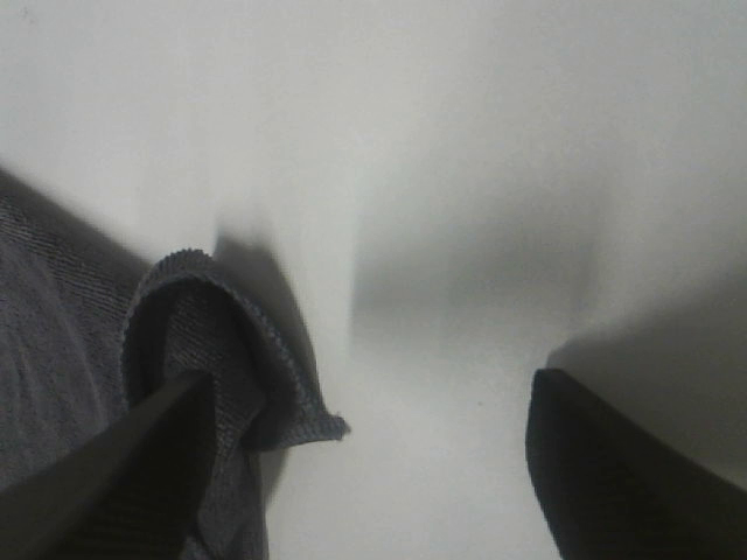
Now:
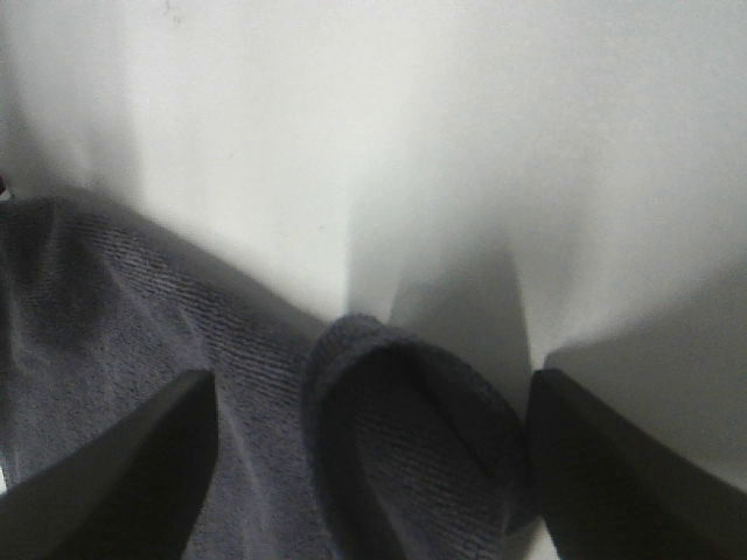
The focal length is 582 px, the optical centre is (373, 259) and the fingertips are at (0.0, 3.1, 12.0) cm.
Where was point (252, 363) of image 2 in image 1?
[86, 291]
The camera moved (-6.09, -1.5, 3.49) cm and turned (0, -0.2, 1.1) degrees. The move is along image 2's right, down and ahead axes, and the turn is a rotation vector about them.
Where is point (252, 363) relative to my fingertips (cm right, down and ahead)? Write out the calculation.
In image 1: (86, 291)
Lens distortion: small
With the camera's turn undone = (86, 291) rotated by (0, 0.2, -1.1) degrees = (89, 296)
Shift in x = 89 - 252 = -163 px
Pixels from centre = 89 - 373 = -284 px
Depth = (focal length · move right - pixels from centre · move ahead) / shift = (582 · (-6.09) - (-284) · 3.49) / (-163) = (-3544.38 - (-991.16)) / (-163) = -2553.22 / (-163) = 15.7 cm
Right of the camera = (x - centre x) · depth / focal length = (252 - 373) · 15.7 / 582 = -3.3 cm
Down from the camera = (y - centre y) · depth / focal length = (363 - 259) · 15.7 / 582 = 2.8 cm
From the fingertips = (right, down, depth) - fingertips = (-3.3, 2.8, 15.7) - (0.0, 3.1, 12.0) = (-3.3, -0.3, 3.7) cm
Between the fingers? no
